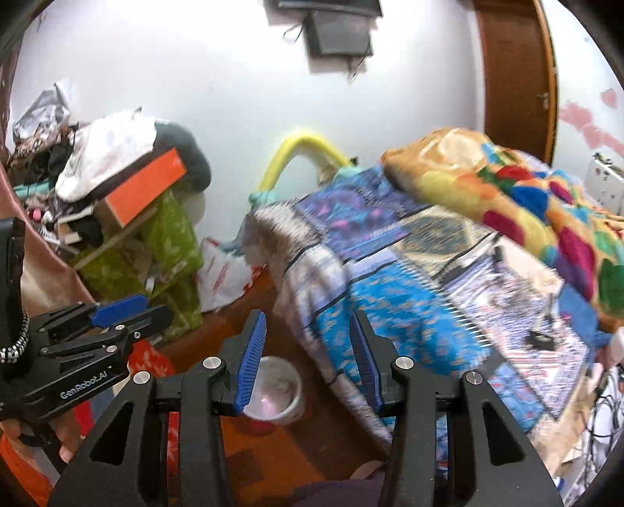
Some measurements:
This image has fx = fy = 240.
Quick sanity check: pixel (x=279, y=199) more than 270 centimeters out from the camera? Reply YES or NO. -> NO
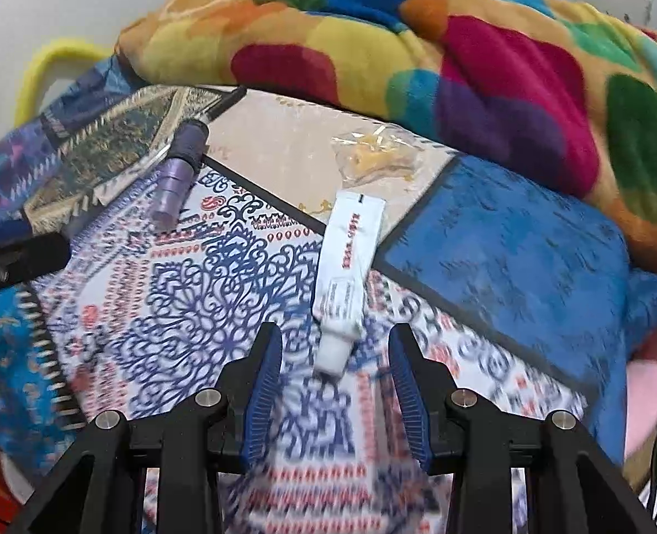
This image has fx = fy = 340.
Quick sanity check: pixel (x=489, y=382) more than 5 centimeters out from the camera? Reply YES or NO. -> YES
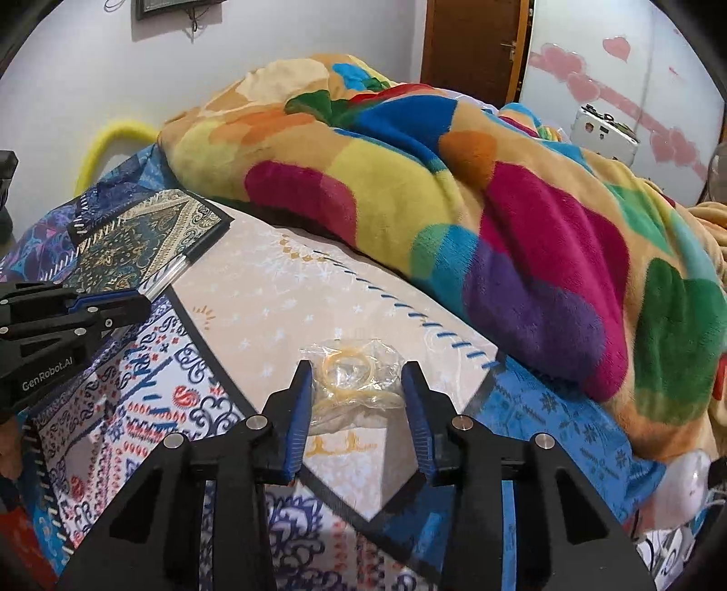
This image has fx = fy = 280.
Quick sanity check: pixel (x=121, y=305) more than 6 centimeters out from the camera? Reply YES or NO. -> YES
